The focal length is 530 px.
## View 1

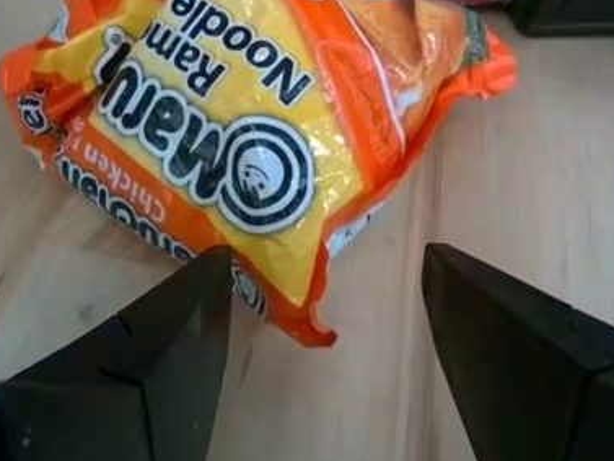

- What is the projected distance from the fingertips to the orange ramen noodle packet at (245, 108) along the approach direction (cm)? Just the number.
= 1.4
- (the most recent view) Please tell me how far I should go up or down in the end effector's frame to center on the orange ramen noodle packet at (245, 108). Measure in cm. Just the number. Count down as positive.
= -3.2
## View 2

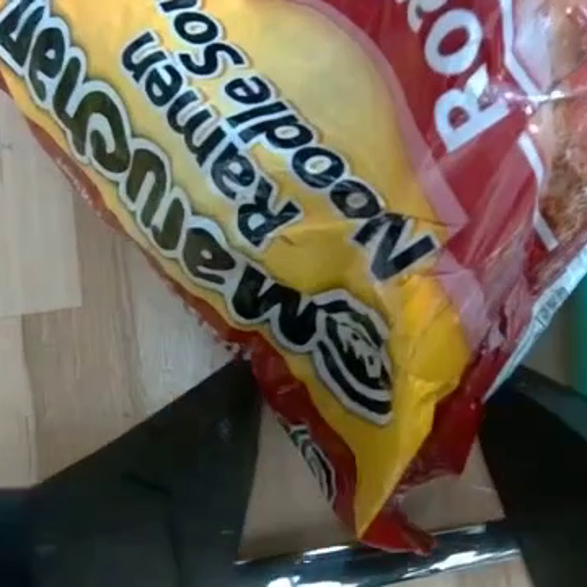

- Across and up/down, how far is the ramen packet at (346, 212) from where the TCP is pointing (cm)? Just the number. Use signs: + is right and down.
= (-0.8, -4.2)
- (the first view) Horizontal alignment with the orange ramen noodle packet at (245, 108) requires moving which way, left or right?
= left
